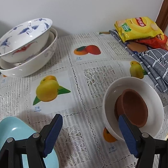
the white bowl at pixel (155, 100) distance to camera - 0.15 m
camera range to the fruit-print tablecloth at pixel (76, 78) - 0.23 m
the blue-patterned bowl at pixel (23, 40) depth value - 0.26 m
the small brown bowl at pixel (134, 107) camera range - 0.15 m
